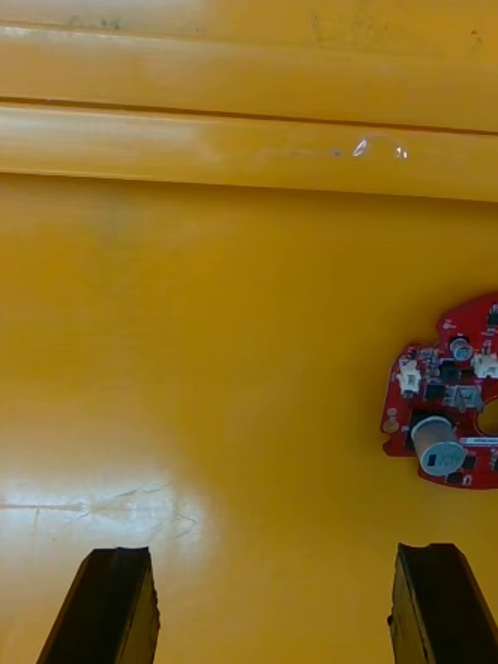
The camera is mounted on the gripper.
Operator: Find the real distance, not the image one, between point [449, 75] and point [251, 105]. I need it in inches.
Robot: 1.7
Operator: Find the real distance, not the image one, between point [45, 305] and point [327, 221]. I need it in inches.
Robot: 4.0
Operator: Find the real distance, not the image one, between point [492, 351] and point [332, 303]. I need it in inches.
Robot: 2.3
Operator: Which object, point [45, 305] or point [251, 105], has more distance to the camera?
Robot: point [45, 305]
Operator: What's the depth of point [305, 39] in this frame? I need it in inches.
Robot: 7.0
